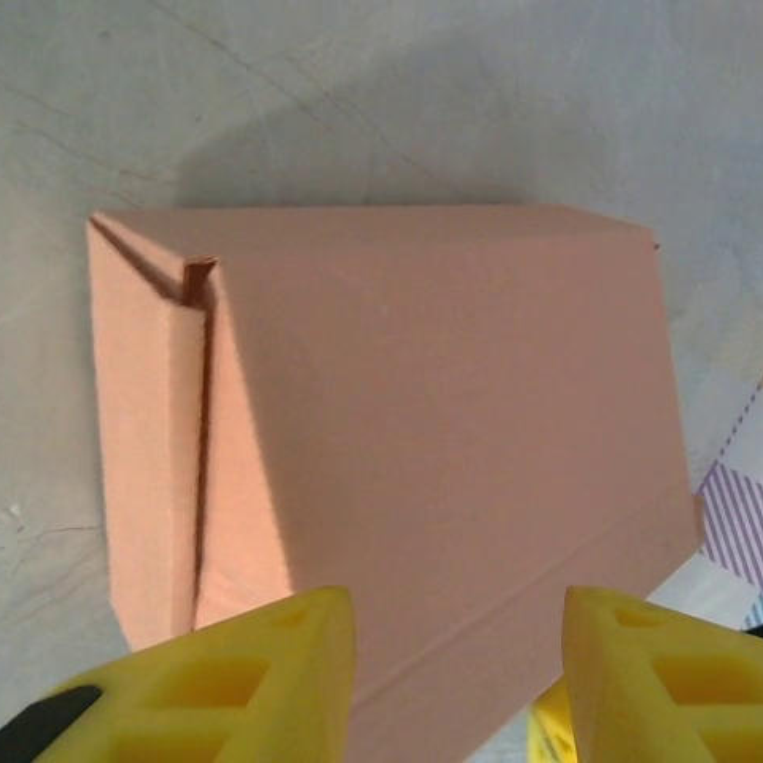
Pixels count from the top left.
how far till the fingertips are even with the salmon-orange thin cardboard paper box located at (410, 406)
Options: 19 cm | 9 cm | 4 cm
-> 4 cm
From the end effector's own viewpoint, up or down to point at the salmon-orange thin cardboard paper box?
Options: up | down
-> up
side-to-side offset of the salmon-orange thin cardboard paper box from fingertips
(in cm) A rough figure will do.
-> Left: 1 cm
